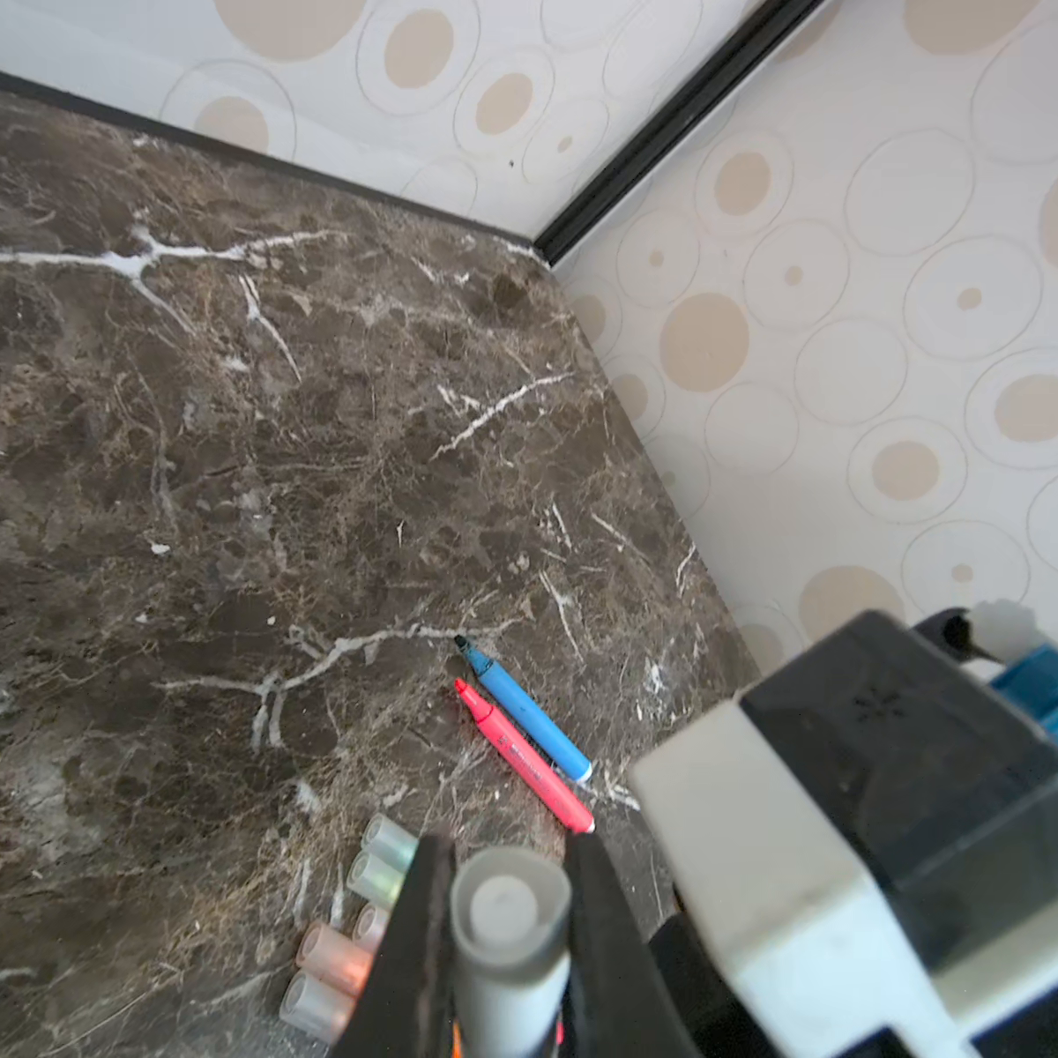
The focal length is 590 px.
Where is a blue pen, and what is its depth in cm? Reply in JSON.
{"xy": [510, 696], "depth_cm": 35.8}
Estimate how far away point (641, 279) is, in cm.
72.8
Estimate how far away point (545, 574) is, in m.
0.454
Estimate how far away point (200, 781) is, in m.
0.236
